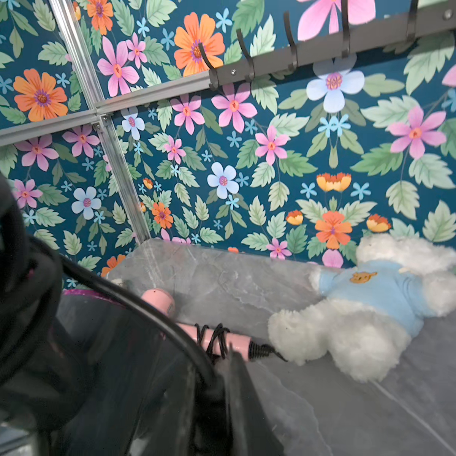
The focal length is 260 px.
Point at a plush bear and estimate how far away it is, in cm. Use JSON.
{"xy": [402, 287], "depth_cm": 34.5}
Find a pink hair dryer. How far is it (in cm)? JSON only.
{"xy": [252, 350], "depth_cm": 40.3}
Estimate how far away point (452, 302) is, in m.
0.30
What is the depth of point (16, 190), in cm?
61.4
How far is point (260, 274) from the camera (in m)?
0.58
